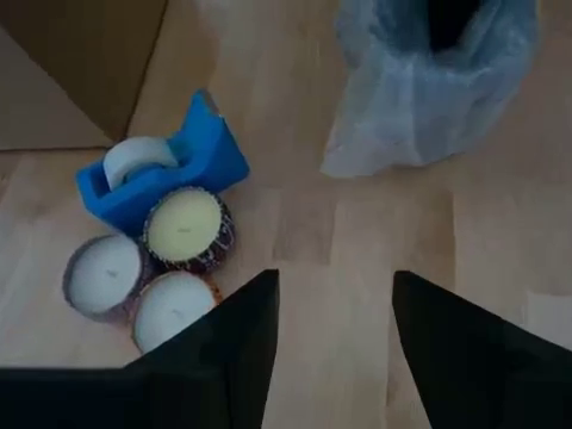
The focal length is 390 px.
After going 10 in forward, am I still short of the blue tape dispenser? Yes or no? no
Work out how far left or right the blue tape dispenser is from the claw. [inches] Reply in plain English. Maybe 4 in left.
